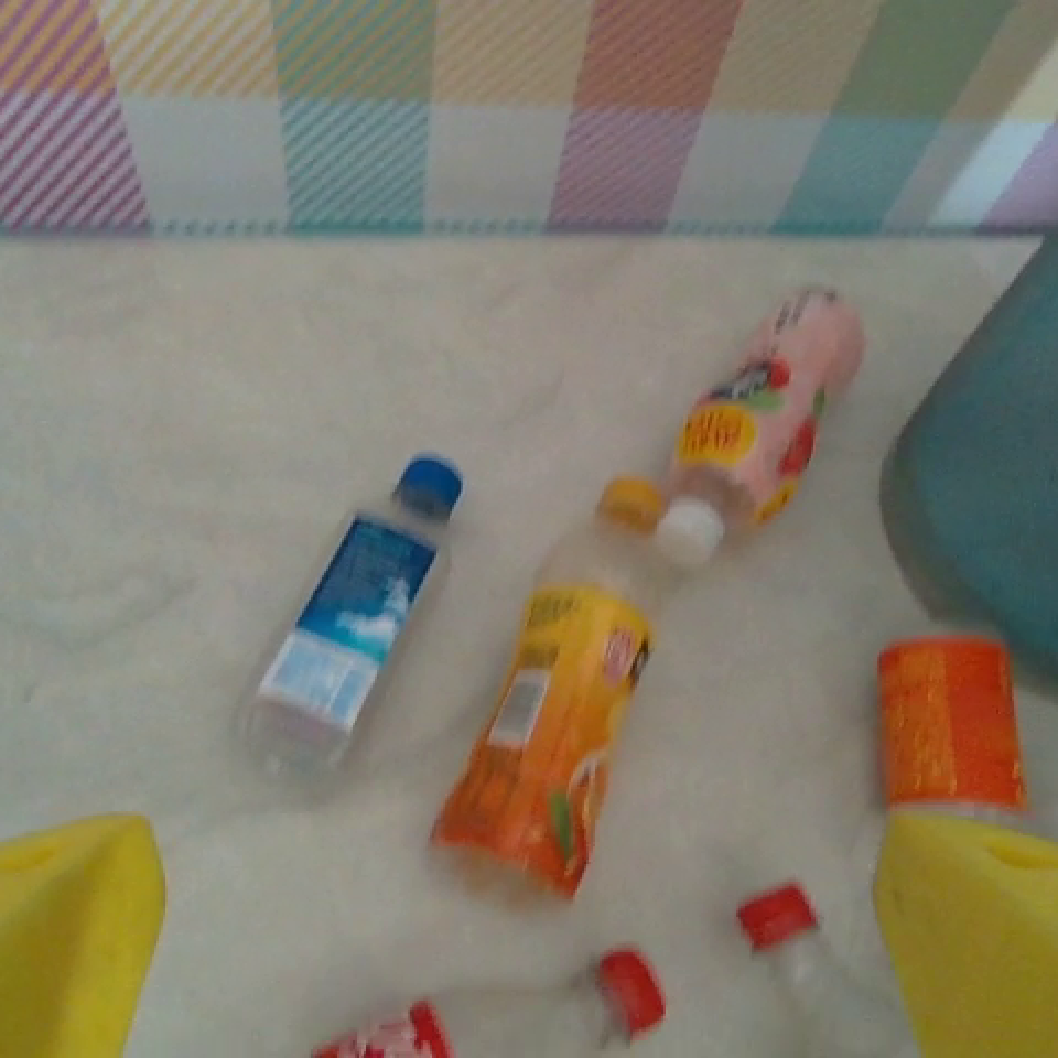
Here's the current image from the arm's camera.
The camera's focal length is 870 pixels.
In a list sorted by increasing x-coordinate, would an object exactly at the image centre come before or after the blue-labelled bottle seen at column 320, row 684?
Answer: after
If this photo were printed on thin paper and viewed from the printed side, on which side would the blue-labelled bottle seen at column 320, row 684 be: left or right?
Answer: left
